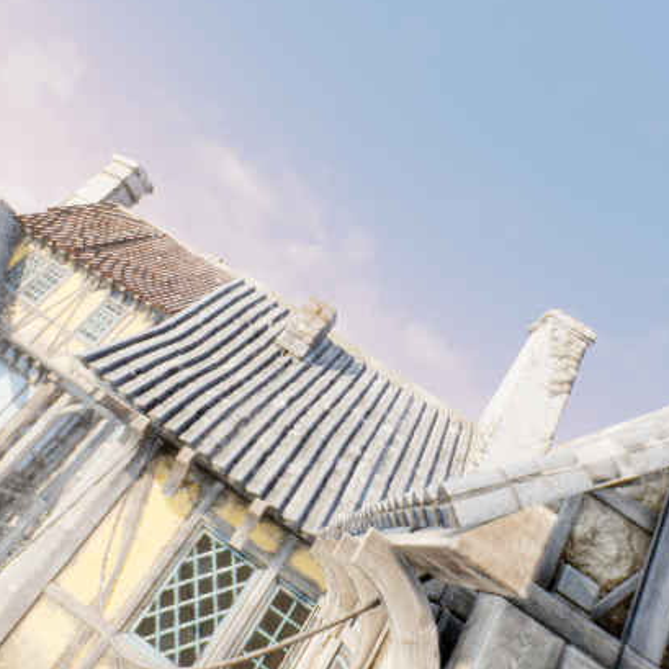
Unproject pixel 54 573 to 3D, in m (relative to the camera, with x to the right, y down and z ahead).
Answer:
(-3.01, 2.57, 6.01)

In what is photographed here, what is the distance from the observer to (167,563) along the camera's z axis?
6.14m

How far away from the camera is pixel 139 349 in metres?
6.98

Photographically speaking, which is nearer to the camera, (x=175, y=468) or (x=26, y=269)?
(x=175, y=468)

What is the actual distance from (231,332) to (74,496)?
9.97 feet

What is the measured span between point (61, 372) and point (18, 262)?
4403 millimetres

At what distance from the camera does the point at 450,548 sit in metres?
1.46

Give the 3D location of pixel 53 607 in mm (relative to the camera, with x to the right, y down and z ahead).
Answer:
(-2980, 2894, 5938)

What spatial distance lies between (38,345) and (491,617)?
639 inches

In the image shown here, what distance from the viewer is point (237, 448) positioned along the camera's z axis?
638 centimetres

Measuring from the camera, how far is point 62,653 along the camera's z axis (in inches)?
228

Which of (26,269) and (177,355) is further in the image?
(26,269)

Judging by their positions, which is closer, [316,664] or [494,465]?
[316,664]

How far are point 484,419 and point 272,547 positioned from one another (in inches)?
165

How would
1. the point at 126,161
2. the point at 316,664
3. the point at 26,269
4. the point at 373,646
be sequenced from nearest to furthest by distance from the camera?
the point at 373,646
the point at 316,664
the point at 26,269
the point at 126,161

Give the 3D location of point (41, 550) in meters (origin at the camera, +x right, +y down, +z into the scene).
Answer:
(-3.22, 2.37, 6.14)

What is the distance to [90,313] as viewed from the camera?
1587cm

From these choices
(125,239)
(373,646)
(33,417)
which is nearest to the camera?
(373,646)

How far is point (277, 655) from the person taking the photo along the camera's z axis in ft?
19.5

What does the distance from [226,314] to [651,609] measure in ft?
23.9

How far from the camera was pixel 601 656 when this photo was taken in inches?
83.3

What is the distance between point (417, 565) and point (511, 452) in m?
6.36

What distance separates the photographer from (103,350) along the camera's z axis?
21.9 ft
